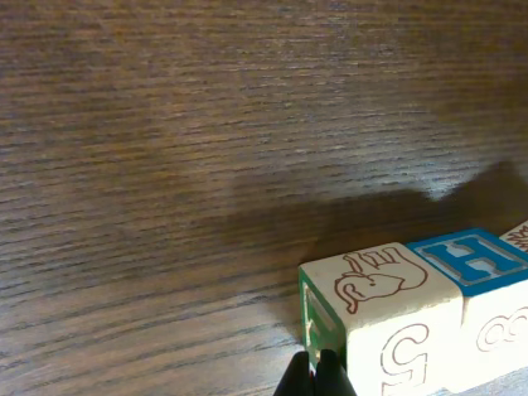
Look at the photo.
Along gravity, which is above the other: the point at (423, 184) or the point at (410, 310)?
the point at (410, 310)

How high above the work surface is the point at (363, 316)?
approximately 29 millimetres

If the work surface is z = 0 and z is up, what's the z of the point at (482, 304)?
approximately 32 millimetres

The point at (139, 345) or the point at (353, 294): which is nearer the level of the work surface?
the point at (139, 345)

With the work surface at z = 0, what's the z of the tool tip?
approximately 23 millimetres

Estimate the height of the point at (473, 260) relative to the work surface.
approximately 19 millimetres

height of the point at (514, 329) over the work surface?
approximately 32 millimetres

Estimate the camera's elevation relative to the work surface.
approximately 93 millimetres

